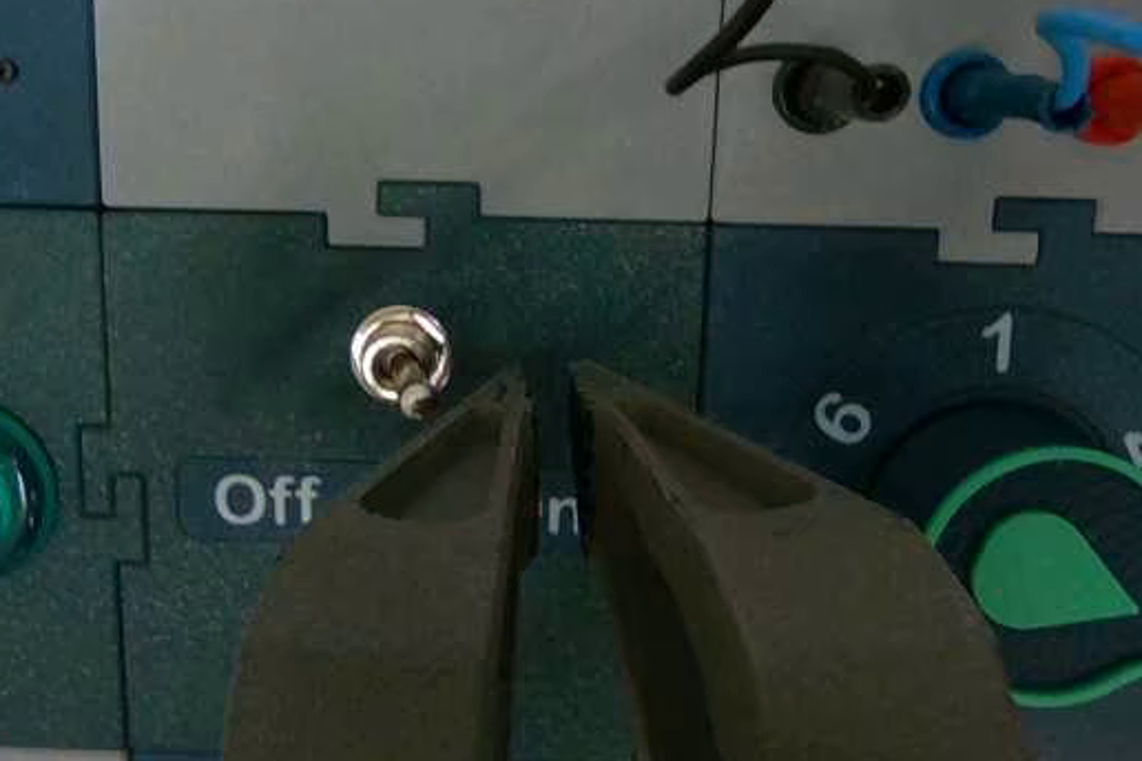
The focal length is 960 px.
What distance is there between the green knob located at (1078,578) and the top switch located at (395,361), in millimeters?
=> Straight-line distance, the green knob located at (1078,578) to the top switch located at (395,361): 109 mm.
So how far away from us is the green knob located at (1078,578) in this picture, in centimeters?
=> From the lens, the green knob located at (1078,578) is about 14.1 cm away.
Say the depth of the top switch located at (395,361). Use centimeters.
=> The depth of the top switch located at (395,361) is 15.9 cm.
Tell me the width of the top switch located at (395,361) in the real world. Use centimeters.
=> Side to side, the width of the top switch located at (395,361) is about 1.7 cm.
